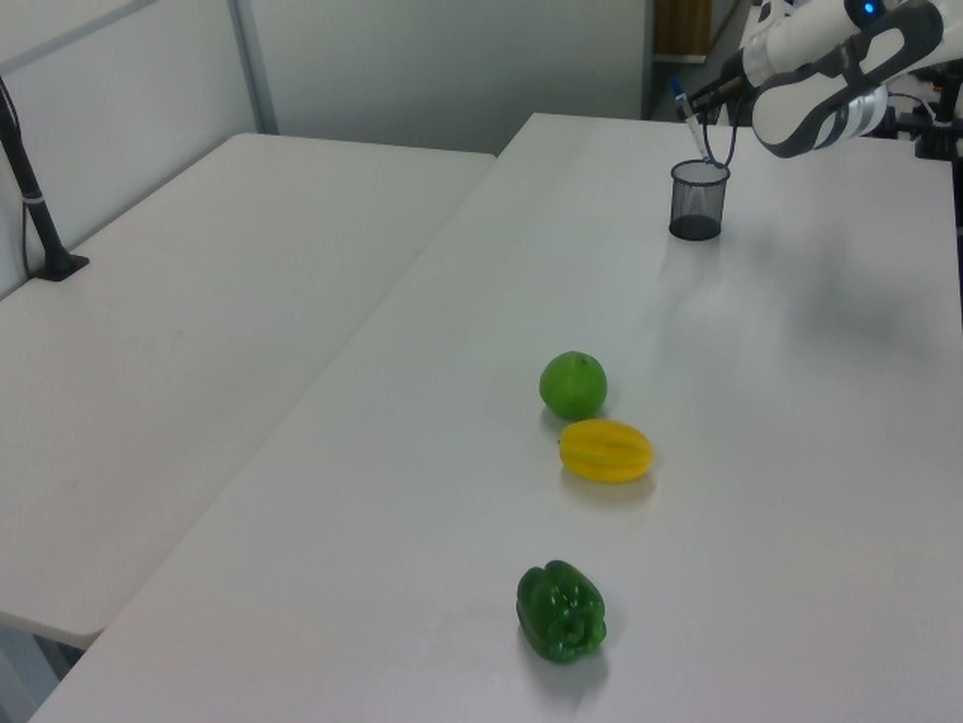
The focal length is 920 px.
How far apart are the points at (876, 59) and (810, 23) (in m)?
0.157
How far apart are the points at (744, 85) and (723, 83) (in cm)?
3.8
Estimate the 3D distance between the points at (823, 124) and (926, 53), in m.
0.143
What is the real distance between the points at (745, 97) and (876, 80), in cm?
28.3
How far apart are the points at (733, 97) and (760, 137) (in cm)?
17.6
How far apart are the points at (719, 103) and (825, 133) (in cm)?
25.3
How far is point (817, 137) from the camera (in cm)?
110.9
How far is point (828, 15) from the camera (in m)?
1.103
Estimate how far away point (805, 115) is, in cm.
108.1
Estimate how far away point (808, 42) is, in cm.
113.5
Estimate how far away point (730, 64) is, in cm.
127.3
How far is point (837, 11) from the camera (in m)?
1.093
